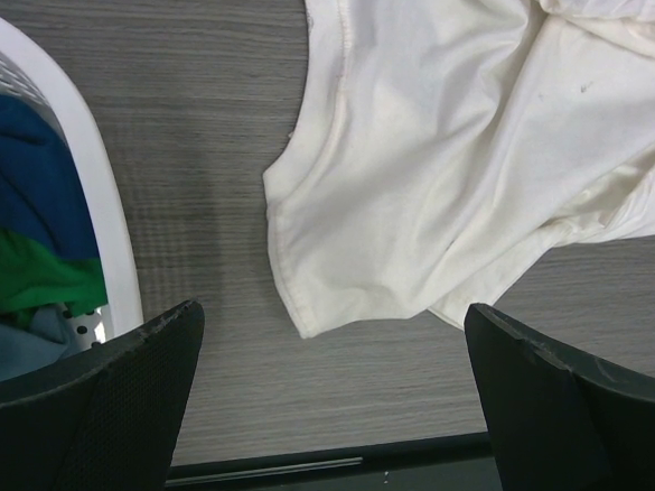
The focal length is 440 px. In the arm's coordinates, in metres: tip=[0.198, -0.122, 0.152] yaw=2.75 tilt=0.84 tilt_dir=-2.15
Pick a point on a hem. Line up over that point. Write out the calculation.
Hem: at (302, 307)
Spot straight below the gripper: (300, 279)
Error right in the picture ≈ 0.001 m
Error up in the picture ≈ -0.017 m
Picture right, in the arm's axes = (cos(yaw), sin(yaw)) = (cos(2.75), sin(2.75)) = (-0.924, 0.382)
Picture up, in the arm's axes = (-sin(yaw), cos(yaw)) = (-0.382, -0.924)
Move = error right × picture right + error up × picture up = 0.001 × (-0.924, 0.382) + (-0.017) × (-0.382, -0.924) = (0.006, 0.016) m
Goal = tip + move = (0.198, -0.122) + (0.006, 0.016) = (0.204, -0.106) m
Distance to move = √(0.006² + 0.016²) = 0.017 m
Lined up to begin with (within 0.02 m)? 0.017 < 0.02, so yes
